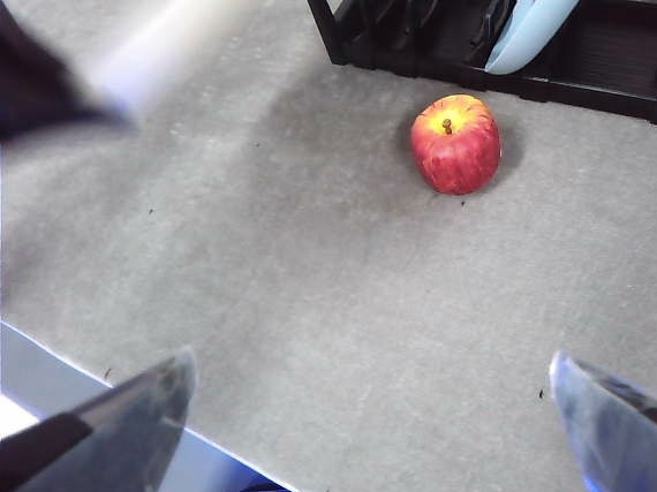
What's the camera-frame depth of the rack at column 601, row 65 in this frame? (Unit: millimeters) 453 millimeters, roughly.
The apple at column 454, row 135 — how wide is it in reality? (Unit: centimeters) I'd estimate 6 centimeters.
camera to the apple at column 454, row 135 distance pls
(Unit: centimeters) The depth is 38 centimeters.
